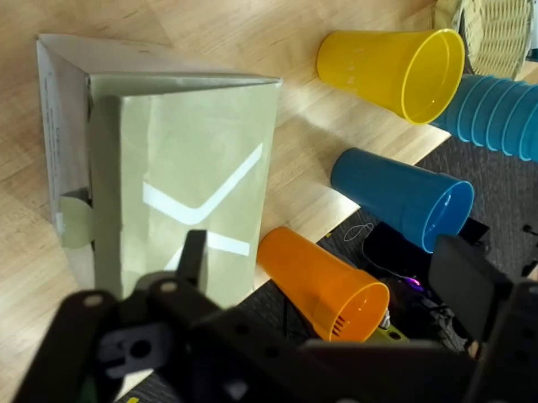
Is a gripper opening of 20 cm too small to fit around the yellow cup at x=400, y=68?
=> No.
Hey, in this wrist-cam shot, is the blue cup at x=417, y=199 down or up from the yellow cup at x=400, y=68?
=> down
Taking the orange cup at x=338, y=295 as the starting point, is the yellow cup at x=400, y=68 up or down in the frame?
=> up
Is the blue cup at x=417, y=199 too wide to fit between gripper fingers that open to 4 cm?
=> Yes.
